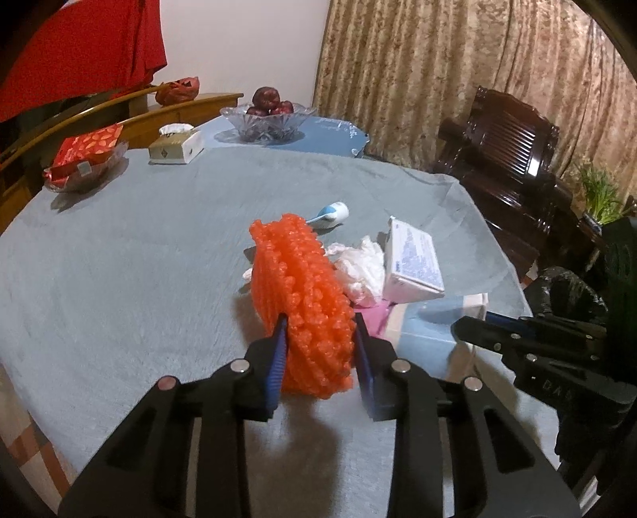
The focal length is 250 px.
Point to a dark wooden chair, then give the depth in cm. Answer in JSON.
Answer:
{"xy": [510, 147], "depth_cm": 119.9}

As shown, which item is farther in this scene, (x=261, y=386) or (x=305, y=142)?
(x=305, y=142)

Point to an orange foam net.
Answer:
(303, 303)

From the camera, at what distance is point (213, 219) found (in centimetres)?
31.3

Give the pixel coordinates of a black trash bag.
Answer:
(565, 290)

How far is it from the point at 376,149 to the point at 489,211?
4.492ft

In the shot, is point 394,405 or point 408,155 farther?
point 408,155

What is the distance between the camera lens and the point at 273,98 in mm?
535

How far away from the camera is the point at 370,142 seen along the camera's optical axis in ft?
6.897

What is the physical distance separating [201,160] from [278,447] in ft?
1.770

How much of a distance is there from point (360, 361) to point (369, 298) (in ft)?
0.393

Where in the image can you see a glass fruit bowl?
(273, 120)

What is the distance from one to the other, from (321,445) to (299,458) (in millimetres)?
18

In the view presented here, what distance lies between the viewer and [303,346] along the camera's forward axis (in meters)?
0.094

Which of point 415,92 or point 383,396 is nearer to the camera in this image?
point 383,396

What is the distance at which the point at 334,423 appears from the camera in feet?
0.494

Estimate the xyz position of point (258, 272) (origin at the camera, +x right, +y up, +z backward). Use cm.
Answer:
(-3.7, -0.6, -13.9)

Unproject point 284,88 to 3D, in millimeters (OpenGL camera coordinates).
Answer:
(-339, 1574, -1813)

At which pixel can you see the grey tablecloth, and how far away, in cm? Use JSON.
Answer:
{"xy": [139, 258], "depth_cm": 24.4}

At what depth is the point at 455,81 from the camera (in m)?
1.339

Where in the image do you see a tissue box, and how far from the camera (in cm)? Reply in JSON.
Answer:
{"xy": [177, 143], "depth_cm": 41.9}

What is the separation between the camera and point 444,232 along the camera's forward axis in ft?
1.142

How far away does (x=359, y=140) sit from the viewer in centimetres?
92.3
